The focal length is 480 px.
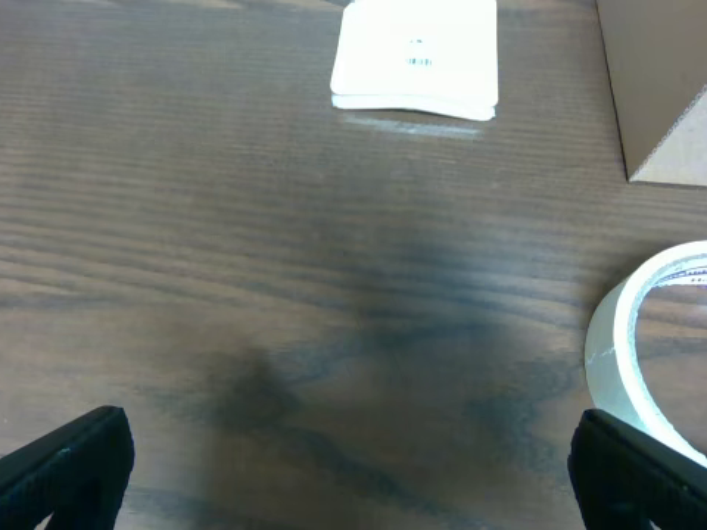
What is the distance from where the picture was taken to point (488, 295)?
0.632 ft

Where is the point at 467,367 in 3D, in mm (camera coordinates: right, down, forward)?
(43, 38, 180)

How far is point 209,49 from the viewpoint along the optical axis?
0.842 feet

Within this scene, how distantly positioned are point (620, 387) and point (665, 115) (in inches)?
4.56

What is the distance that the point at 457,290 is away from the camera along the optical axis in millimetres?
194

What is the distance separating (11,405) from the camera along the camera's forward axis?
0.176 meters

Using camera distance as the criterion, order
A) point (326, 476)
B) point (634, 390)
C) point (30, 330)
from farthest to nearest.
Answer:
point (30, 330) → point (326, 476) → point (634, 390)

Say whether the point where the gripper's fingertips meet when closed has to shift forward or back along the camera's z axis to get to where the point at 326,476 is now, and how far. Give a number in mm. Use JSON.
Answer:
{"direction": "forward", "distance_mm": 69}

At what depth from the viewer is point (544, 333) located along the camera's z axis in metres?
0.186

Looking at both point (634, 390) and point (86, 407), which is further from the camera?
point (86, 407)

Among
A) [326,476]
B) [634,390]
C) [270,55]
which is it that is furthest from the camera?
[270,55]

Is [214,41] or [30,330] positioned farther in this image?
[214,41]

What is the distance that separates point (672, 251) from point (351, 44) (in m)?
0.173

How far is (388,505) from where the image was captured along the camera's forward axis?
16.0cm

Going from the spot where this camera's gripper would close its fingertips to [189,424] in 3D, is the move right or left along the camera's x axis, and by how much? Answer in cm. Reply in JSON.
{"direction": "left", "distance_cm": 5.8}

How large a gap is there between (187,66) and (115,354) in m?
0.155

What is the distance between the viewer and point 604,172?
218mm

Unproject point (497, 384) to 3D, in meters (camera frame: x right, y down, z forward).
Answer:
(0.053, 0.044, 0.177)

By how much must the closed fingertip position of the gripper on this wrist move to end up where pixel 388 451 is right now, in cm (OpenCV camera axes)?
(1.4, 3.2, 7.3)

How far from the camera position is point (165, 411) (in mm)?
175

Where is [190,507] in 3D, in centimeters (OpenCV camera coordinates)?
(-5.5, 8.2, 16.1)

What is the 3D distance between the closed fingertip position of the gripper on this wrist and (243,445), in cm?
8.8

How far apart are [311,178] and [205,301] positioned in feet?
0.237

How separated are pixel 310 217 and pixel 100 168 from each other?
0.342ft

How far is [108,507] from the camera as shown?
0.287ft

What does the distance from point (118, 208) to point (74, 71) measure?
97 mm

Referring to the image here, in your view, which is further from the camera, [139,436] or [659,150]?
[659,150]
